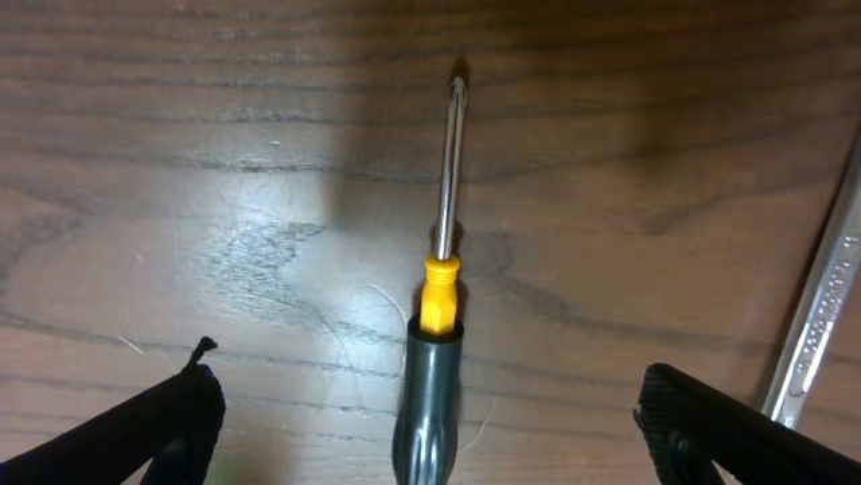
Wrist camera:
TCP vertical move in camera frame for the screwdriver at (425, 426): down
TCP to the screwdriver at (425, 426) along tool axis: 3cm
